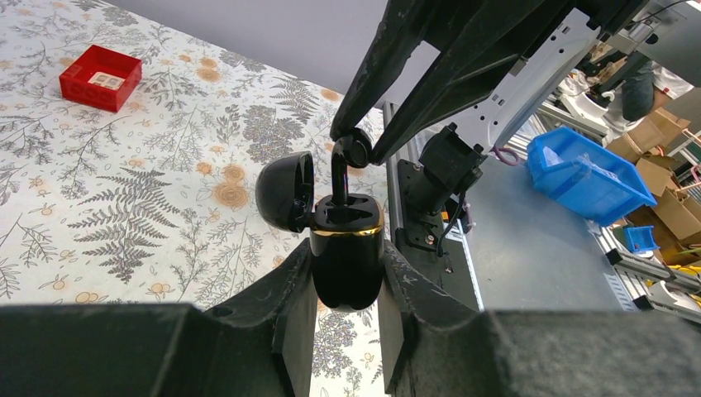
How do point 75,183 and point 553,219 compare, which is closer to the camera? point 75,183
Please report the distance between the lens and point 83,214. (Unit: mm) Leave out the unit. 372
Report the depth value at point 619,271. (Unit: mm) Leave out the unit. 729
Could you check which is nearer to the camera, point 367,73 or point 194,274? point 367,73
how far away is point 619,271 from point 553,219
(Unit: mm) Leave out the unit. 163
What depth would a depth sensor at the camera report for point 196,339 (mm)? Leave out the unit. 41
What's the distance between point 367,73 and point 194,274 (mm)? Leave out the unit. 329
